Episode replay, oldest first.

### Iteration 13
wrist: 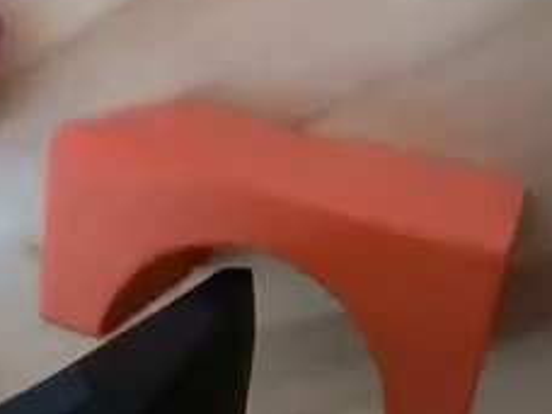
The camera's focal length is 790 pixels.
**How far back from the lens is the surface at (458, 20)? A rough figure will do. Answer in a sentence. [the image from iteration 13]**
The distance between the lens and the surface at (458, 20) is 0.11 meters.


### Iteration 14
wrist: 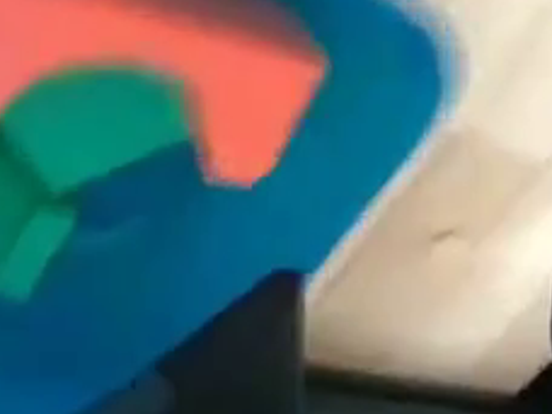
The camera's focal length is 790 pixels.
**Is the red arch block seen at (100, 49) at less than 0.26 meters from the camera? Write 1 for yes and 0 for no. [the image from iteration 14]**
1


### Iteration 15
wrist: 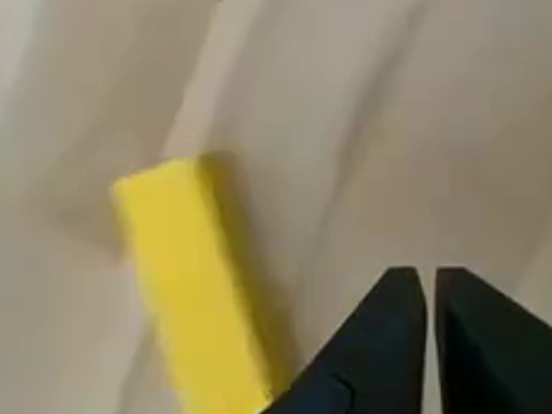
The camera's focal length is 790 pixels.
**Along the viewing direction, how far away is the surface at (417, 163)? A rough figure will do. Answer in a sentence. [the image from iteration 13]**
The camera is separated from the surface at (417, 163) by 0.11 meters.

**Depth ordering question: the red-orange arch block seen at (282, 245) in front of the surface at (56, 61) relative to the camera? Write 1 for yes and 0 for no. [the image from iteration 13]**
1


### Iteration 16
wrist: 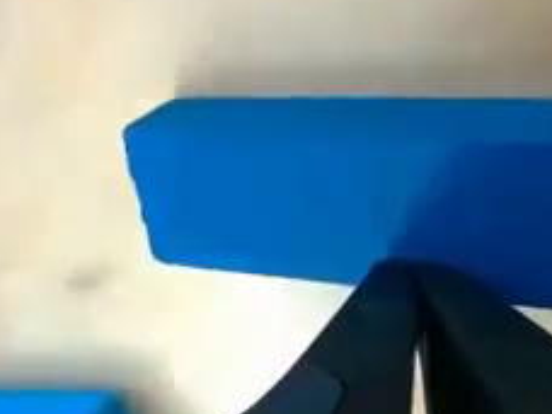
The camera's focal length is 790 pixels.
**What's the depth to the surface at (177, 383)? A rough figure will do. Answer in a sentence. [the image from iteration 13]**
The depth of the surface at (177, 383) is 0.08 meters.

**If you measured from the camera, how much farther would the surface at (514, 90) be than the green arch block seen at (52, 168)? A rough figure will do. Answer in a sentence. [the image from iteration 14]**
The camera's distance to the surface at (514, 90) is greater than its distance to the green arch block seen at (52, 168) by 0.07 meters.

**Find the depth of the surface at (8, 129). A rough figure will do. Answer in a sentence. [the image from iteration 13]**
The surface at (8, 129) lies at roughly 0.14 meters from the camera.

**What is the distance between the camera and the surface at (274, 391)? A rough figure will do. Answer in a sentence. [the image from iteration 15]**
The distance between the lens and the surface at (274, 391) is 0.19 meters.

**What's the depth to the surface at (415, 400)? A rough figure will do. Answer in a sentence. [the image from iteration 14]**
The distance between the lens and the surface at (415, 400) is 0.32 meters.

